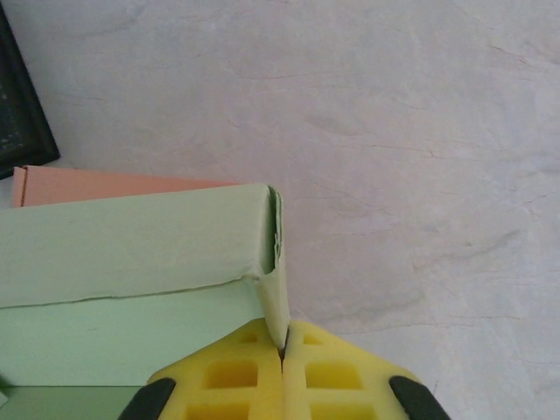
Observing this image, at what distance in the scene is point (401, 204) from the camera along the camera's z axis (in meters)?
0.27

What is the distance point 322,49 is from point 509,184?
18.9cm

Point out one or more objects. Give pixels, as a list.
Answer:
- paper box (131, 245)

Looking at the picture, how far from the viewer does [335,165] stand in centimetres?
27.2

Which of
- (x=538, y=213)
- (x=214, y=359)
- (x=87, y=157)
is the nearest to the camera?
(x=214, y=359)

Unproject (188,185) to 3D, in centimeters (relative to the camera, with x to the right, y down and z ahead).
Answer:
(-5.6, -1.6, 22.2)

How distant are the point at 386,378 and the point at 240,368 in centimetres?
2.9

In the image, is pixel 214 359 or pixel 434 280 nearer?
pixel 214 359

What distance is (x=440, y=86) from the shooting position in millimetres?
282

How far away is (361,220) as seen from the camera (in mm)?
270

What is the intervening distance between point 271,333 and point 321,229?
0.19 m

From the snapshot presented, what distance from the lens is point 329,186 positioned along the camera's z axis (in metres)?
0.27

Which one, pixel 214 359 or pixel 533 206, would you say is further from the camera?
pixel 533 206

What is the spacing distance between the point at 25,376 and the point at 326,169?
22.2 centimetres

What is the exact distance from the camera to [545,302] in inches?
10.88

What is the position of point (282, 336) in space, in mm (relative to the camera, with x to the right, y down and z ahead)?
(1, 29, 78)

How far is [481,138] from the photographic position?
282 millimetres

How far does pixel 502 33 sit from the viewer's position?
28.9 cm
